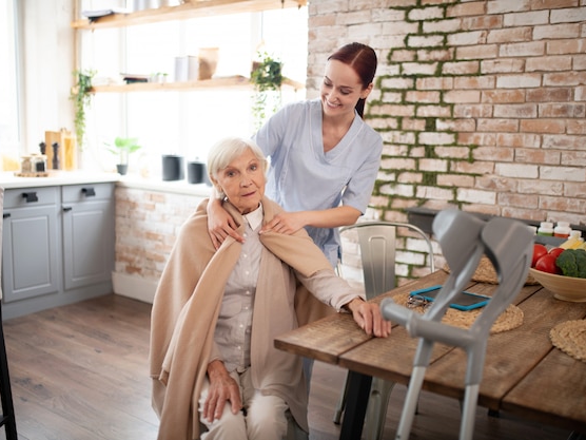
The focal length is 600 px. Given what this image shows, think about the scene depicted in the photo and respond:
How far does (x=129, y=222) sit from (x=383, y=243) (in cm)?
246

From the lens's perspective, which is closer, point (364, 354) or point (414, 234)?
point (364, 354)

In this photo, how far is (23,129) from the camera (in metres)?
4.69

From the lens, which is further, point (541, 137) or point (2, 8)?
point (2, 8)

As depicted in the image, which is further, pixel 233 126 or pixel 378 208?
pixel 233 126

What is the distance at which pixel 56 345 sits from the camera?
11.3 ft

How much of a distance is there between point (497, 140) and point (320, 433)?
5.39 ft

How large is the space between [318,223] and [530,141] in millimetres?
1406

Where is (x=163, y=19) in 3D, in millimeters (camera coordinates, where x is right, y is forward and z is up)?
(-914, 4275, 1418)

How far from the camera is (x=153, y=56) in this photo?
4.73 m

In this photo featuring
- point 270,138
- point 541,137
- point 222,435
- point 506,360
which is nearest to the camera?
point 506,360

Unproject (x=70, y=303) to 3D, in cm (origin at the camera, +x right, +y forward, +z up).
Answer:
(-156, 424, -58)

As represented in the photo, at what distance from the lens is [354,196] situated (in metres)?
2.27

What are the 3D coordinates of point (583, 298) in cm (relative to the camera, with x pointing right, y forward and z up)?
(87, 179, -23)

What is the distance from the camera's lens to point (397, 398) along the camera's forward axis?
2.86 metres

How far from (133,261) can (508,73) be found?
2874 millimetres

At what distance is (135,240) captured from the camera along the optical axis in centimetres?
441

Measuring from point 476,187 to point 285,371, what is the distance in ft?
5.72

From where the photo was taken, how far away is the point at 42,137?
470 centimetres

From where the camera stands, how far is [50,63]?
15.1 ft

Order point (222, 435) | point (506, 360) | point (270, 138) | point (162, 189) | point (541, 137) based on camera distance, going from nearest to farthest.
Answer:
1. point (506, 360)
2. point (222, 435)
3. point (270, 138)
4. point (541, 137)
5. point (162, 189)

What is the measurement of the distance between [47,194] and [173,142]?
107 centimetres

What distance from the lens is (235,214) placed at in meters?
1.89
